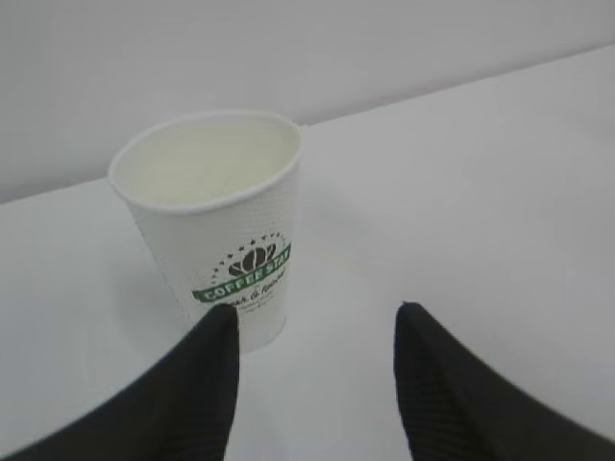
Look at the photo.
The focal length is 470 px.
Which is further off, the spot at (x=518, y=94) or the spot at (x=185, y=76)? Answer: The spot at (x=518, y=94)
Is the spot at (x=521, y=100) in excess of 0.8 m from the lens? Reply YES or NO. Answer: NO
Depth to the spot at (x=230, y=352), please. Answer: 0.107 m
